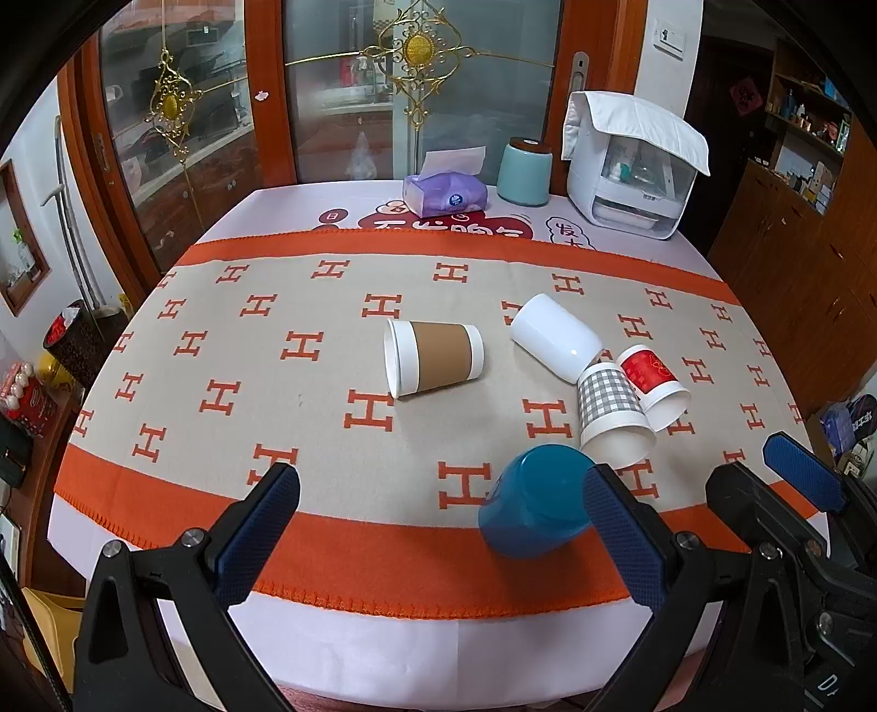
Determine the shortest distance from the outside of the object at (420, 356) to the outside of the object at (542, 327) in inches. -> 2
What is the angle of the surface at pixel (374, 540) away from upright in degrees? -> 90
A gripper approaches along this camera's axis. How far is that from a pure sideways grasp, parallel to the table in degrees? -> 49
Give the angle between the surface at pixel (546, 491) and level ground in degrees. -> 4
